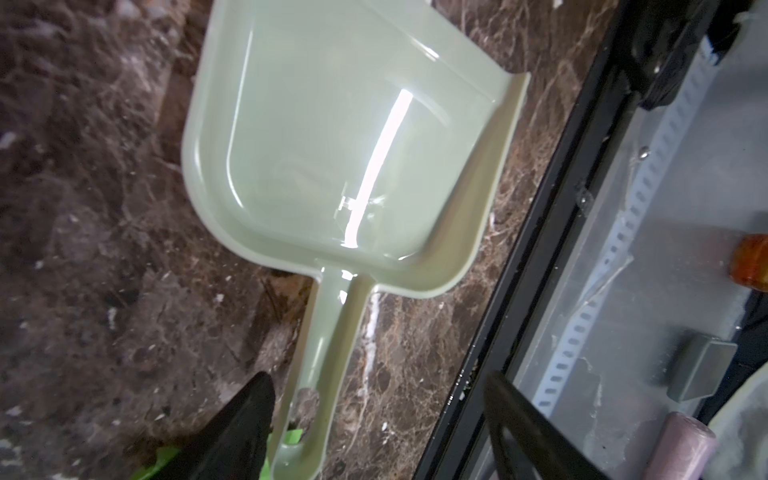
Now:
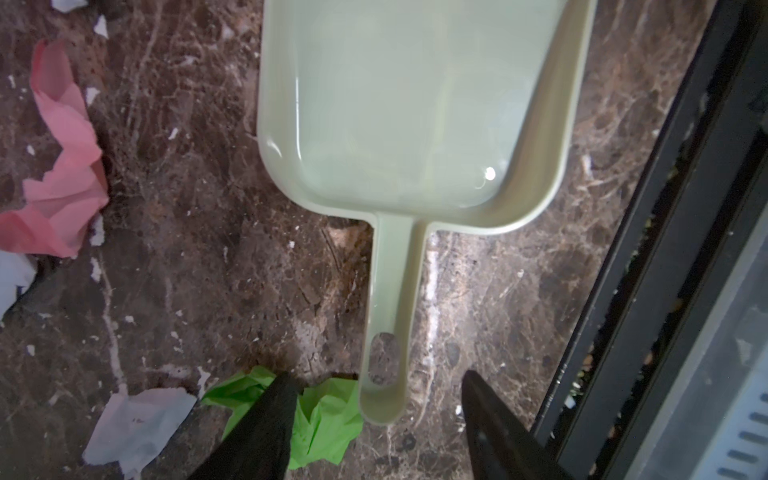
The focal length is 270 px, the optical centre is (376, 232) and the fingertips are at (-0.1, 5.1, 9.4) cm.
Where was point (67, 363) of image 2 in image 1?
out of view
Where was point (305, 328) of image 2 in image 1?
[232, 389]
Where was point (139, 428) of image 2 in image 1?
out of view
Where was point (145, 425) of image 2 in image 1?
out of view
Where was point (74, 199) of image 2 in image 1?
out of view
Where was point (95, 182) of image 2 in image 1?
out of view
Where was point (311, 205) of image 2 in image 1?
[249, 253]
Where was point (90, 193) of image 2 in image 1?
out of view
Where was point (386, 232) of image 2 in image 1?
[326, 289]
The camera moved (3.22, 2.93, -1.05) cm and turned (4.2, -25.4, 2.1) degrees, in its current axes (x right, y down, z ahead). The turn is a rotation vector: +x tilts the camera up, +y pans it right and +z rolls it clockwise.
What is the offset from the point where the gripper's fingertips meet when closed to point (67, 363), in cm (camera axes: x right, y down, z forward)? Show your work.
In image 1: out of view, so can't triangulate
Estimated depth ≈ 14.7 cm
Right of the camera ≈ -16.9 cm
Down from the camera ≈ 6.8 cm
Offset = (right, down, depth) - fingertips = (-16.9, 6.8, 14.7) - (-0.1, 5.1, 9.4) = (-16.8, 1.7, 5.3) cm
Would the fingertips close on that exact spot? no
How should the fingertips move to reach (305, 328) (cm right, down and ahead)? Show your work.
In image 1: (232, 389)
Lens distortion: small
Corrected for the turn = (232, 389) rotated by (-4.2, 25.4, -2.1) degrees = (366, 399)
Parallax in y = 399 - 328 = 71 px
Pixels from centre = 399 - 232 = 167 px
Depth = (focal length * move down - pixels from centre * move ahead) / parallax = (270 * 2.93 - 167 * (-1.05)) / 71 = (791.1 - (-175.35)) / 71 = 966.45 / 71 = 13.6 cm
Right of the camera ≈ -3.6 cm
Down from the camera ≈ 4.5 cm
Offset = (right, down, depth) - fingertips = (-3.6, 4.5, 13.6) - (-0.1, 5.1, 9.4) = (-3.5, -0.6, 4.2) cm
Would the fingertips close on that exact spot? no
